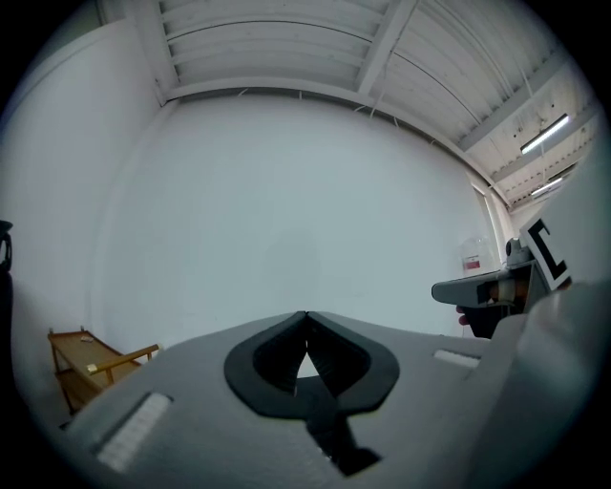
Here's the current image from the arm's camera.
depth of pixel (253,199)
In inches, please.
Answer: 24.4in.
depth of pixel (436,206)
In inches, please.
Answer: 34.9in.
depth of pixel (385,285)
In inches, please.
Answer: 25.0in.
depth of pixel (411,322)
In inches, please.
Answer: 24.0in.
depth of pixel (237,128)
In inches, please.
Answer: 28.4in.
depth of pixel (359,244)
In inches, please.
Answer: 26.1in.
